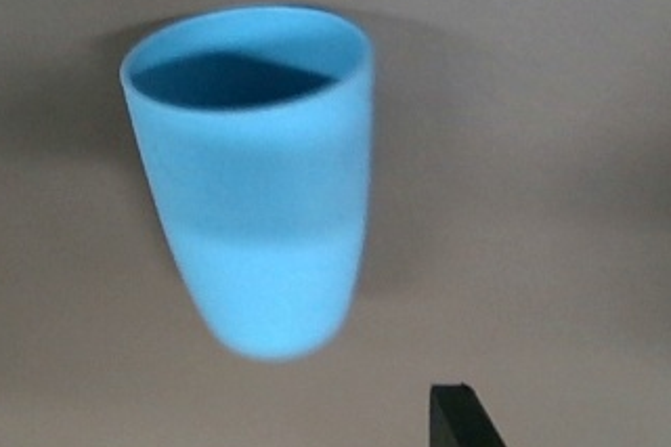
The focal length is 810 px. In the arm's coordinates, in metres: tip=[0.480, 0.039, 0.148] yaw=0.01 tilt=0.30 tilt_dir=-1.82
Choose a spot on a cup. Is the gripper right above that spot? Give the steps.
Cup: pixel (254, 196)
Going straight down, the gripper lands at: (231, 178)
Gap right in the image ≈ 0.007 m
Gap up in the image ≈ -0.006 m
Image right, in the arm's axes = (cos(yaw), sin(yaw)) = (cos(0.01), sin(0.01)) = (1.000, 0.010)
Image up, in the arm's axes = (-sin(yaw), cos(yaw)) = (-0.010, 1.000)
Move = gap right * image right + gap up * image up = 0.007 * (1.000, 0.010) + (-0.006) * (-0.010, 1.000) = (0.007, -0.006) m
Goal = tip + move = (0.480, 0.039) + (0.007, -0.006) = (0.487, 0.033) m
Length of the move = sqrt(0.007^2 + (-0.006)^2) = 0.009 m
Lined up (within 0.02 m)? 0.009 < 0.02, so yes
